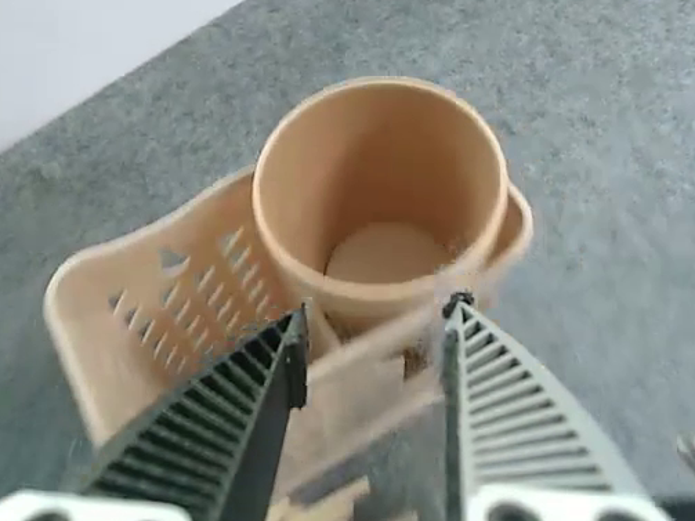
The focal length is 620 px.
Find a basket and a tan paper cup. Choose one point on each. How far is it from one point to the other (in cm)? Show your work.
Basket: pixel (147, 306), depth ~ 23.8 cm
Tan paper cup: pixel (380, 183), depth ~ 23.9 cm
Offset across the image ~ 10.1 cm
Depth offset = 23.9 - 23.8 = 0.1 cm
Total distance = sqrt(offset across the image**2 + depth offset**2) = sqrt(10.1**2 + 0.1**2) = 10.1 cm
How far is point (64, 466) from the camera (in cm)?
32.3
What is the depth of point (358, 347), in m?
0.18
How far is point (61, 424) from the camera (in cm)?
33.4
